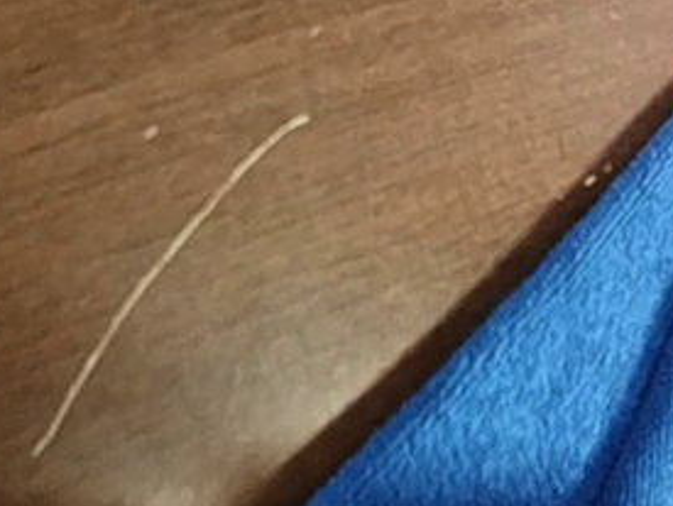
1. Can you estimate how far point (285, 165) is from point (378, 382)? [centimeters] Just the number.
3.4
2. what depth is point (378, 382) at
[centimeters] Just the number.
11.7
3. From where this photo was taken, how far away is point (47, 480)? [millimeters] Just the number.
92
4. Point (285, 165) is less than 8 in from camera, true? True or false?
True.
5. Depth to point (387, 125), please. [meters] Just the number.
0.116
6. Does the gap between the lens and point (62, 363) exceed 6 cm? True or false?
True.
